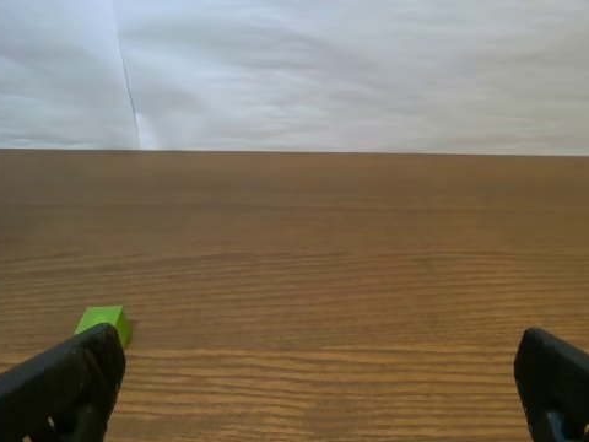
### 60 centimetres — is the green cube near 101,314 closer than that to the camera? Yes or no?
Yes.

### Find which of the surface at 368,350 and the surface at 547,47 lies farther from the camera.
The surface at 547,47.

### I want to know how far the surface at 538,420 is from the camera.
8.5 centimetres.

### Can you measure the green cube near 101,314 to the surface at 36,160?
40.9 centimetres.

